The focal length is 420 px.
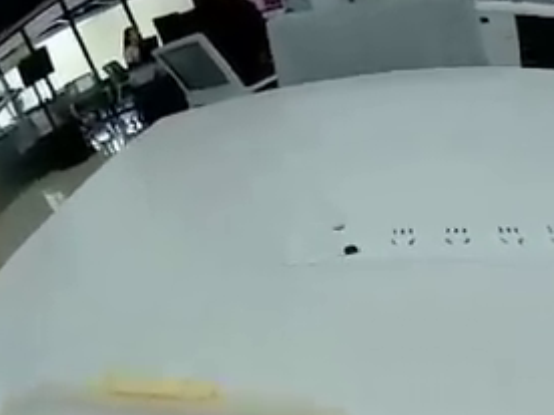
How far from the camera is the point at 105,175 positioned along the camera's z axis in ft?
2.37

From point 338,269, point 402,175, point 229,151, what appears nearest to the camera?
point 338,269

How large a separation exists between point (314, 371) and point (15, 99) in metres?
5.88

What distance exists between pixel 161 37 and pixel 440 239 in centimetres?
505.0

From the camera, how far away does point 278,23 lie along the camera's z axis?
896 millimetres

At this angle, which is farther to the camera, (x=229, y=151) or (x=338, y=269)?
(x=229, y=151)

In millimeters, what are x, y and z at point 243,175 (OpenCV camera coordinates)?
(-39, -39, 505)

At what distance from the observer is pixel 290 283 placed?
0.30m

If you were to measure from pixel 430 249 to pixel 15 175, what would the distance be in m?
5.22

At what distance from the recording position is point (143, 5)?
5175 millimetres

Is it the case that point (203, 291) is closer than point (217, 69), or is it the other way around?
point (203, 291)

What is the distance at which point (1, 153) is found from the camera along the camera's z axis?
4.26m

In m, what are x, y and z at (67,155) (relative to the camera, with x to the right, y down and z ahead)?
(-2.451, -0.748, 4.639)

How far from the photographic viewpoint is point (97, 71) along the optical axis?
17.340ft

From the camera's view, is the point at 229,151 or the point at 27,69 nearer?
the point at 229,151

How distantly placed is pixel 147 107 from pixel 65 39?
236.2 cm

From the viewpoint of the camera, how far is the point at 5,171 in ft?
13.99

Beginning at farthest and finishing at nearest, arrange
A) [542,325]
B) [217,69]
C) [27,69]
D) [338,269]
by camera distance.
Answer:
[27,69] > [217,69] > [338,269] > [542,325]

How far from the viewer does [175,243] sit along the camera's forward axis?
1.335 feet

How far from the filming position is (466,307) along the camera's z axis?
23.7 centimetres

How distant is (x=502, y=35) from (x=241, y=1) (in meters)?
1.43

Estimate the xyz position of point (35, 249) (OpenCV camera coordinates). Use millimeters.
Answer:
(-345, 44, 538)

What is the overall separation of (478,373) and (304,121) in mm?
490
